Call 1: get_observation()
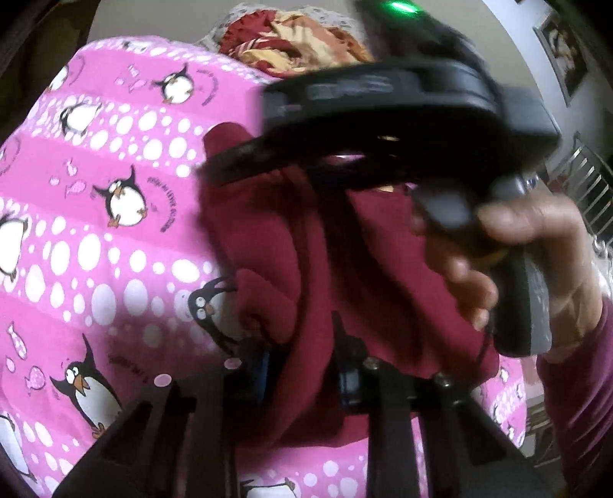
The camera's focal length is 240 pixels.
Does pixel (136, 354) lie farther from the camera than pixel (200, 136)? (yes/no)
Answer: No.
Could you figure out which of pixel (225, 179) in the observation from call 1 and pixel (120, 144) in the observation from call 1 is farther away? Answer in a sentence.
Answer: That would be pixel (120, 144) in the observation from call 1.
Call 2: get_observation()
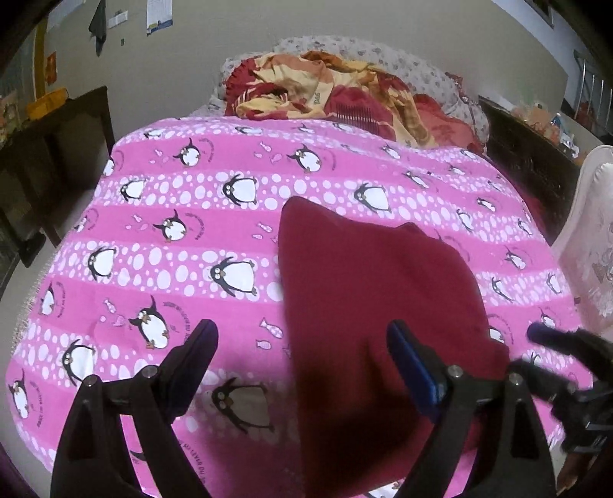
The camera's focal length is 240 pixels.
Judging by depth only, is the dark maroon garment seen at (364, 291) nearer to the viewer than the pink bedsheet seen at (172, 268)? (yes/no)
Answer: Yes.
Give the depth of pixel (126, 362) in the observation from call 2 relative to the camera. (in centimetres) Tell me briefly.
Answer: Roughly 16.7 cm from the viewpoint.
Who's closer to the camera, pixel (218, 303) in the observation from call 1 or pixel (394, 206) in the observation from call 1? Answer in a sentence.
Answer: Pretty sure it's pixel (218, 303) in the observation from call 1.
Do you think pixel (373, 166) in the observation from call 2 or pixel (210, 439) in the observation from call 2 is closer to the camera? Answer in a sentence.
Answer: Pixel (210, 439) in the observation from call 2 is closer to the camera.
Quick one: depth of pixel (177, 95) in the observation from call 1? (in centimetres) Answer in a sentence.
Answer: I'd say 17.0 cm.
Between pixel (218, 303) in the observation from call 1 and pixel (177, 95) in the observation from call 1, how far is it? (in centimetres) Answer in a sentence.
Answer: The distance is about 20.5 cm.
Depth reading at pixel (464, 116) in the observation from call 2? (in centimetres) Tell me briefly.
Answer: 78.7 cm from the camera.
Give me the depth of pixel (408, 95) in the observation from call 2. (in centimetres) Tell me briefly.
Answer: 71.5 cm, roughly.
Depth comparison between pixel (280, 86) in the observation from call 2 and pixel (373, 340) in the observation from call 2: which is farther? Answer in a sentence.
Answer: Pixel (280, 86) in the observation from call 2 is more distant.
